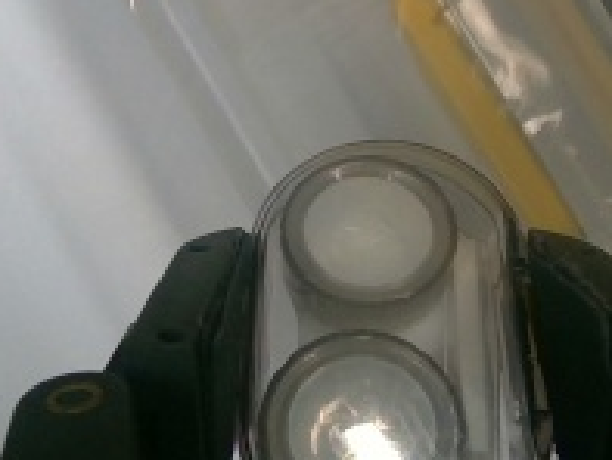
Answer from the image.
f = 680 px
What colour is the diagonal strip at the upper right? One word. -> Yellow
Under 10 cm from the camera, point (212,396)? (Y/N) -> Y
Estimate, in the real 3D scene, the distance from the point at (389,362) to point (461,73). -> 25 cm
Would you say the point at (389,362) sits under 3.2 cm away from the camera? (Y/N) -> N
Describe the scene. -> Two dark gripper jaws sit on either side of a clear, rounded plastic object with two circular sections, the lower one catching a bright reflection. Behind it are a pale grey surface and some transparent plastic with a coloured strip at the upper right. The image is fairly blurry.
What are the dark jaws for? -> They are used for gripping and holding objects.
Relative to point (383,355), how far back does point (461,73) sit? -> 23 cm
